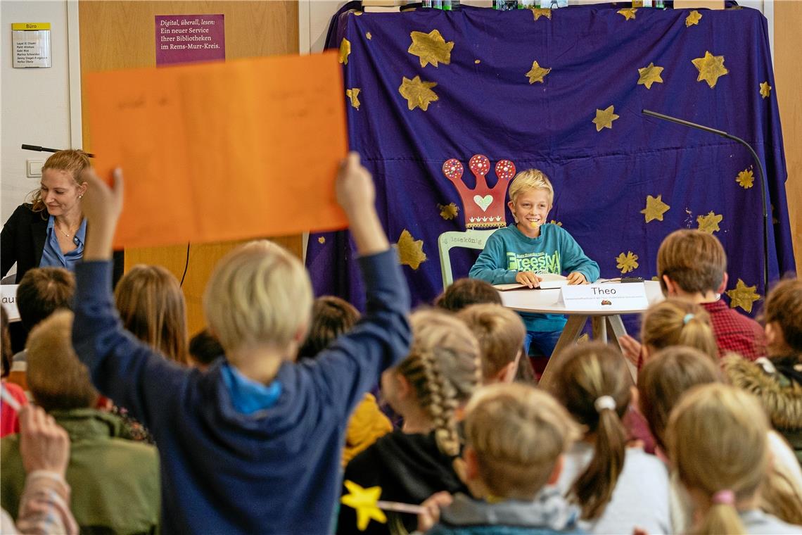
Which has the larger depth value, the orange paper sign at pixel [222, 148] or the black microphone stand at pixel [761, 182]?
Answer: black microphone stand
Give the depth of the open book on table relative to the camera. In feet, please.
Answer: 13.6
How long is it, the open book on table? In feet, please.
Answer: 0.7
